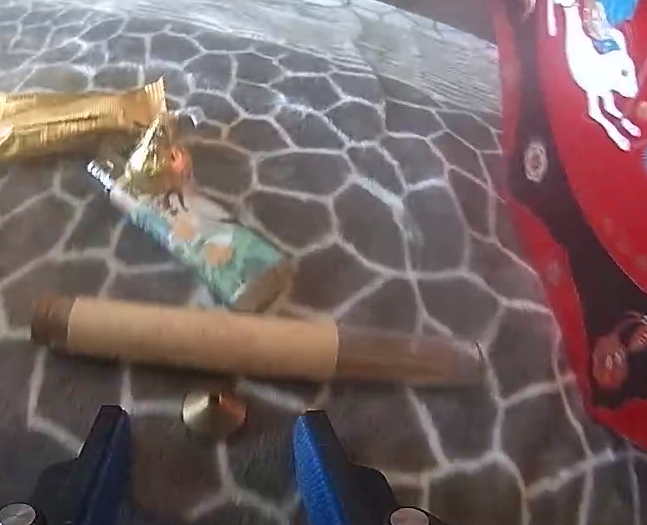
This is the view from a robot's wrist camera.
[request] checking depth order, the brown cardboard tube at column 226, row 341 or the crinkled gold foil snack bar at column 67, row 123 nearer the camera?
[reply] brown cardboard tube
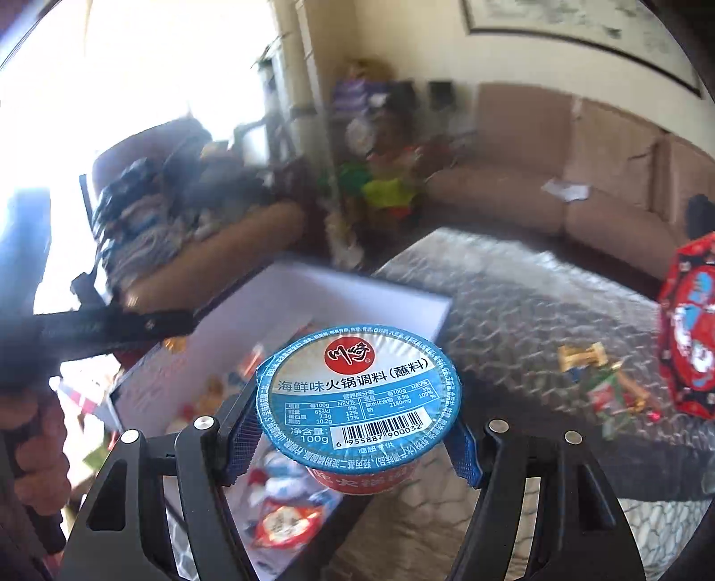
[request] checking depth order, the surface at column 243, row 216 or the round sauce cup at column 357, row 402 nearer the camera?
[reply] round sauce cup at column 357, row 402
